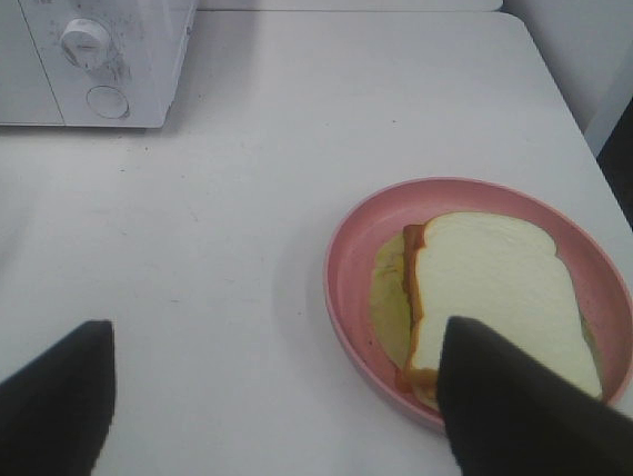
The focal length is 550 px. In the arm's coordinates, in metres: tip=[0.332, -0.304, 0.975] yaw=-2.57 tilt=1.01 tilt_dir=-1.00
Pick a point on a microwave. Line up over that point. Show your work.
Microwave: at (61, 47)
Where the gripper would land: below the picture
Offset right in the picture ≈ -0.165 m
Offset up in the picture ≈ 0.328 m
Picture right, in the arm's axes = (cos(yaw), sin(yaw)) = (cos(-2.57), sin(-2.57)) = (-0.841, -0.541)
Picture up, in the arm's axes = (-sin(yaw), cos(yaw)) = (0.541, -0.841)
Move = offset right · picture right + offset up · picture up = -0.165 · (-0.841, -0.541) + 0.328 · (0.541, -0.841) = (0.316, -0.187) m
Goal = tip + move = (0.332, -0.304) + (0.316, -0.187) = (0.648, -0.491) m
Distance to move = √(0.316² + (-0.187)²) = 0.367 m
Lined up before moving (within 0.02 m)? 0.367 ≥ 0.02, so no
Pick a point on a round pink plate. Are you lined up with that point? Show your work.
Round pink plate: at (414, 201)
Where the gripper would land: below the picture
Offset right in the picture ≈ 0.119 m
Offset up in the picture ≈ 0.234 m
Picture right, in the arm's axes = (cos(yaw), sin(yaw)) = (cos(-2.57), sin(-2.57)) = (-0.841, -0.541)
Picture up, in the arm's axes = (-sin(yaw), cos(yaw)) = (0.541, -0.841)
Move = offset right · picture right + offset up · picture up = 0.119 · (-0.841, -0.541) + 0.234 · (0.541, -0.841) = (0.027, -0.261) m
Goal = tip + move = (0.332, -0.304) + (0.027, -0.261) = (0.359, -0.565) m
Distance to move = √(0.027² + (-0.261)²) = 0.262 m
Lined up (within 0.02 m)? 0.262 ≥ 0.02, so no
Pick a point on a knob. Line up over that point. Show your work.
Knob: at (86, 41)
Where the gripper would land: below the picture
Offset right in the picture ≈ -0.143 m
Offset up in the picture ≈ 0.326 m
Picture right, in the arm's axes = (cos(yaw), sin(yaw)) = (cos(-2.57), sin(-2.57)) = (-0.841, -0.541)
Picture up, in the arm's axes = (-sin(yaw), cos(yaw)) = (0.541, -0.841)
Move = offset right · picture right + offset up · picture up = -0.143 · (-0.841, -0.541) + 0.326 · (0.541, -0.841) = (0.297, -0.197) m
Goal = tip + move = (0.332, -0.304) + (0.297, -0.197) = (0.629, -0.501) m
Distance to move = √(0.297² + (-0.197)²) = 0.356 m
Lined up before moving (within 0.02 m)? 0.356 ≥ 0.02, so no
